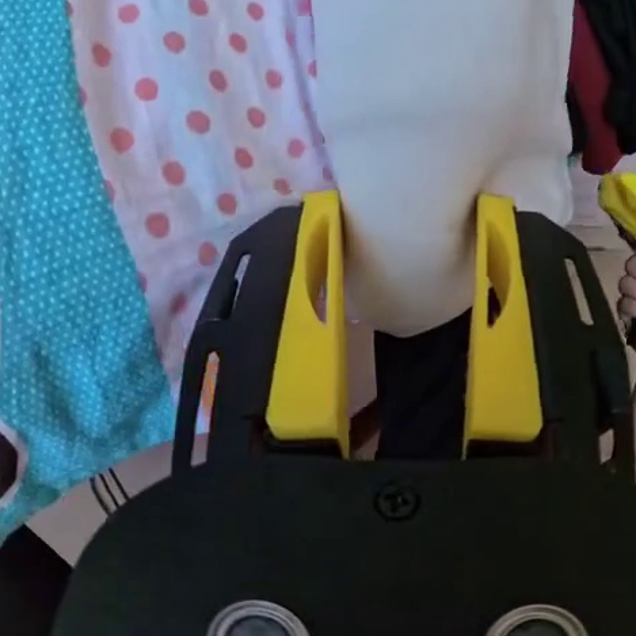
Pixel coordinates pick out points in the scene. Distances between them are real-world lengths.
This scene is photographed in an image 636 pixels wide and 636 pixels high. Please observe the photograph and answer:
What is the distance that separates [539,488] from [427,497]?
17mm

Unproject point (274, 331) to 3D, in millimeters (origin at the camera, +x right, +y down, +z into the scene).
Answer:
(-9, 3, 85)

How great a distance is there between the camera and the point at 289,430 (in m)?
0.074

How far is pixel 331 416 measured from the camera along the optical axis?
0.073m

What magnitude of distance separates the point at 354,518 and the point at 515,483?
0.024 meters

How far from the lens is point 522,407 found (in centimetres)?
6.6

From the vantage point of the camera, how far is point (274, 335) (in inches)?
3.32

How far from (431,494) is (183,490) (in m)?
0.039

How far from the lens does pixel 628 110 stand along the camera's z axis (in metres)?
0.330

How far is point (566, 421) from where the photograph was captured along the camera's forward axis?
0.062 metres

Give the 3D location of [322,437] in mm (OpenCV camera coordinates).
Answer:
(0, 22, 73)

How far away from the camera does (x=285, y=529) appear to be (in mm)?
56

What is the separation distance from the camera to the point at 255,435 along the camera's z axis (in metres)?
0.074

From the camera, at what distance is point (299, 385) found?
7.8 cm

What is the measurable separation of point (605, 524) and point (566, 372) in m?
0.032

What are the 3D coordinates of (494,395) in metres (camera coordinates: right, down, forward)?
(0.032, 0.016, 0.069)
